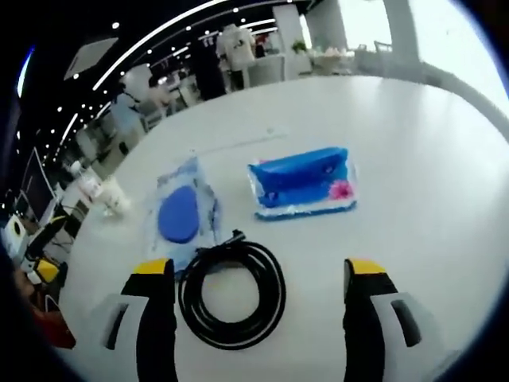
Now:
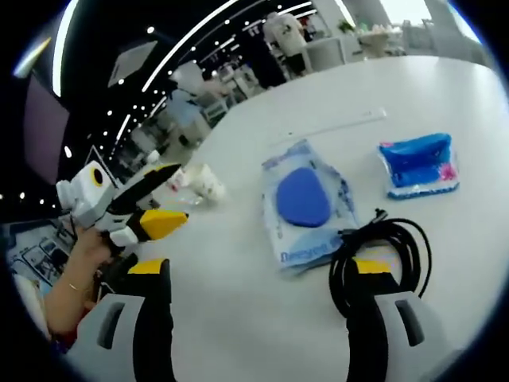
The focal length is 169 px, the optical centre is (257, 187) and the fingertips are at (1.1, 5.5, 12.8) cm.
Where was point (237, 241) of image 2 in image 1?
[129, 252]
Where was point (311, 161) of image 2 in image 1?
[194, 179]
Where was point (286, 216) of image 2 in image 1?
[162, 231]
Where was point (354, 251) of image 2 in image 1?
[204, 270]
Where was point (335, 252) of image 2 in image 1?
[186, 269]
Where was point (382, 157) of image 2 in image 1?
[252, 176]
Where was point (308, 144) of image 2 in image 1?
[197, 162]
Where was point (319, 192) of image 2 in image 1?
[193, 209]
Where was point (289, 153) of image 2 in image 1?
[179, 170]
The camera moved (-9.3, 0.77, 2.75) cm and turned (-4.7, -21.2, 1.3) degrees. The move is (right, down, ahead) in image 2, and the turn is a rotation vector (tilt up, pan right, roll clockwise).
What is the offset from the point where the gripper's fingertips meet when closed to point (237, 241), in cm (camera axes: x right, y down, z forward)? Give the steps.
In image 1: (129, 252)
Lens distortion: too large to triangulate
Depth ≈ 26.5 cm
Right of the camera ≈ -3.3 cm
Down from the camera ≈ 8.8 cm
From the fingertips = (right, down, depth) - fingertips = (-3.3, 8.8, 26.5) - (1.1, 5.5, 12.8) = (-4.4, 3.3, 13.7) cm
Would closing now pinch that exact spot? no
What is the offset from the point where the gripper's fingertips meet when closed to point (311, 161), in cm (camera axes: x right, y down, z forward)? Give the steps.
In image 1: (194, 179)
Lens distortion: too large to triangulate
Depth ≈ 27.7 cm
Right of the camera ≈ 9.2 cm
Down from the camera ≈ -4.5 cm
From the fingertips = (right, down, depth) - fingertips = (9.2, -4.5, 27.7) - (1.1, 5.5, 12.8) = (8.1, -10.0, 14.9) cm
Would closing now pinch that exact spot? no
